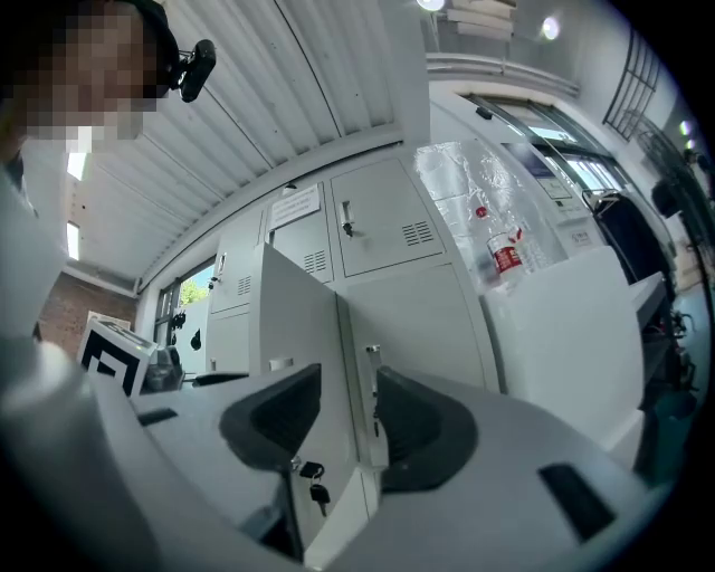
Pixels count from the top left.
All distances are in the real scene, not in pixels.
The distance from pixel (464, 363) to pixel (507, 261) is 26.5 centimetres.
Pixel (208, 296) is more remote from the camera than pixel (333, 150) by 55.3 centimetres.
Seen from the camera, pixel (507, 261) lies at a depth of 32.0 centimetres.
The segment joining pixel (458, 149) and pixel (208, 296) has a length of 266.5 centimetres.
